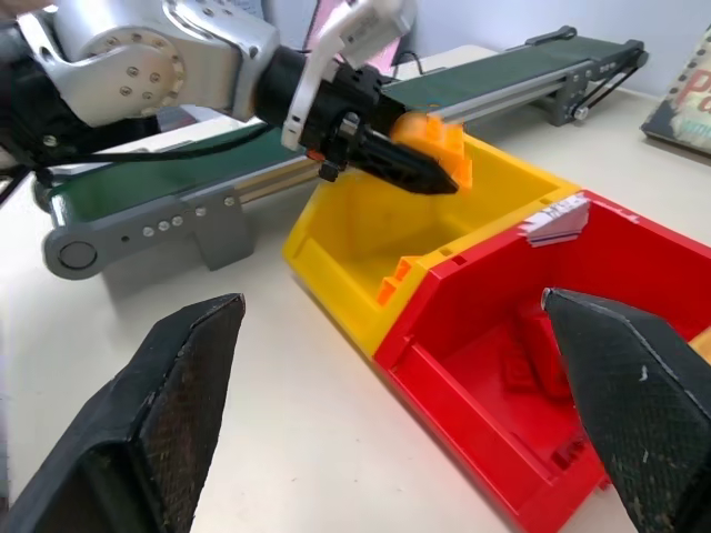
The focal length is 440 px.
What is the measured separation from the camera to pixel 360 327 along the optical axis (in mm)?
267

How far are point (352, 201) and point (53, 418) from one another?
24.1cm

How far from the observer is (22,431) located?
263 millimetres

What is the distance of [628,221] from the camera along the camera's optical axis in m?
0.259

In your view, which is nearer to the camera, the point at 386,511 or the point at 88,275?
the point at 386,511

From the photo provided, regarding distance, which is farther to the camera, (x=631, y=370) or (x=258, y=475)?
(x=258, y=475)

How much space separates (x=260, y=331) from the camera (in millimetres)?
309

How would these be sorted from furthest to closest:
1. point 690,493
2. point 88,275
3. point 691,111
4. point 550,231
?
point 691,111 → point 88,275 → point 550,231 → point 690,493

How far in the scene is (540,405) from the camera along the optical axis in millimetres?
248

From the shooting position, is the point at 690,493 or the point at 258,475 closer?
the point at 690,493

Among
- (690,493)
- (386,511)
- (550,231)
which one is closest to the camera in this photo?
(690,493)

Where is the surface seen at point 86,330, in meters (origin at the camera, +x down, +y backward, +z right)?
(0.047, -0.320, -0.194)

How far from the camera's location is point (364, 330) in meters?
0.263

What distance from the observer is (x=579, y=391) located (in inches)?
3.43

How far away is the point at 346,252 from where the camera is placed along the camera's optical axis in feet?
1.142

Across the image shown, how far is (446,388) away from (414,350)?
26 mm

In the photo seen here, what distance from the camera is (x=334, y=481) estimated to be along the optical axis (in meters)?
0.230

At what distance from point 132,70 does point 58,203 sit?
0.479 feet

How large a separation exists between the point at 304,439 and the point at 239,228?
0.584 feet

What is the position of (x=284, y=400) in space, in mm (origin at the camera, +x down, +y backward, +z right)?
(82, -267, -39)

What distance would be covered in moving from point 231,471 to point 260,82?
0.728 ft

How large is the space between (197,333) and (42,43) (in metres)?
0.234

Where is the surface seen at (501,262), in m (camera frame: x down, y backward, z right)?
(-0.002, -0.249, 0.086)
